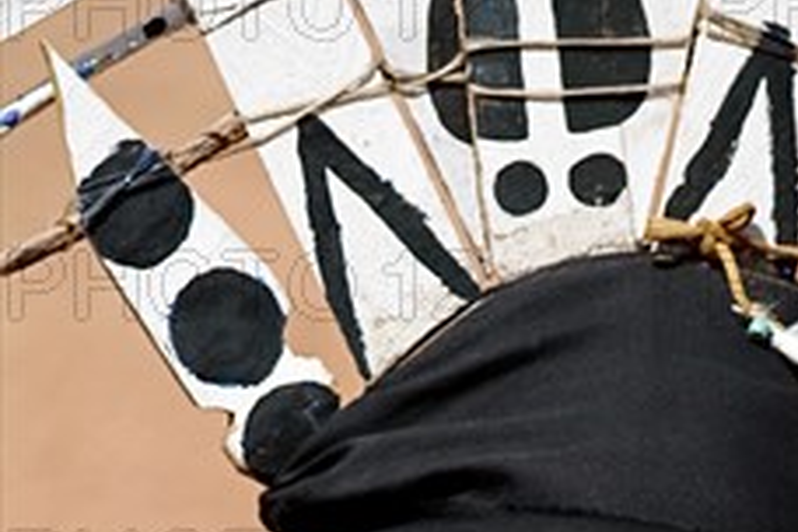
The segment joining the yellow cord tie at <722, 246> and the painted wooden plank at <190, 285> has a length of 0.16 metres.
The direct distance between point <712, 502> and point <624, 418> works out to 0.03 metres.
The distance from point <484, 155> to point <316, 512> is 0.12 metres.
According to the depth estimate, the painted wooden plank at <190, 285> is 1.30 metres from the camera.
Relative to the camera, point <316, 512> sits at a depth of 1.24 metres.
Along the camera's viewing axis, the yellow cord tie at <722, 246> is 1.25 metres out.
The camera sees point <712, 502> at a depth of 1.20 metres.
